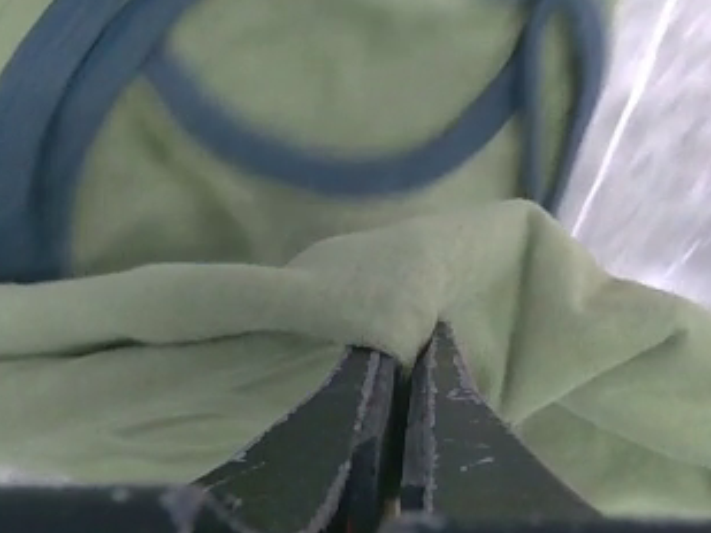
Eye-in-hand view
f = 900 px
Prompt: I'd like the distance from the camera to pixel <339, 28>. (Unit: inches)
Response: 12.6 inches

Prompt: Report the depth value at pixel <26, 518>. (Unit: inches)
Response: 1.4 inches

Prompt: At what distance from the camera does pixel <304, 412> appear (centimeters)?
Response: 10.3 centimeters

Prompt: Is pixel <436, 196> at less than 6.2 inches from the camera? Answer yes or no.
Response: no

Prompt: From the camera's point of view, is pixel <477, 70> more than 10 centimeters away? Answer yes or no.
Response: yes

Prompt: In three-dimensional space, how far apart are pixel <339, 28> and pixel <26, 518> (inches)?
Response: 11.8 inches

